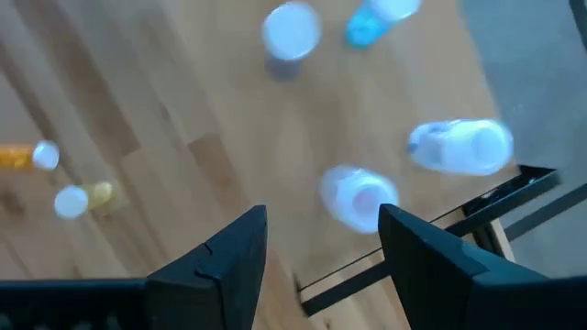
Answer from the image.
<question>If the camera moved only as far as the yellowish bottle @ (78, 198) is away, would it still fall short of the white cap @ (292, 28)?</question>
<answer>no</answer>
<question>Numbering the items starting from the image's right edge, which gets number 1, the yellowish bottle @ (78, 198) or the white cap @ (292, 28)?</question>
<answer>the white cap</answer>
<question>Which direction, as seen by the camera, would carry the white cap @ (292, 28) away from the yellowish bottle @ (78, 198) rather than toward it: left or right?</question>
<answer>right</answer>
<question>Compared with the white cap @ (292, 28), does the yellowish bottle @ (78, 198) need the focus ring turned more toward infinity?</question>
<answer>yes</answer>
<question>If paint floods the photo upward from the bottom, does the white cap @ (292, 28) stay clear of it longer than the yellowish bottle @ (78, 198)?</question>
<answer>yes</answer>
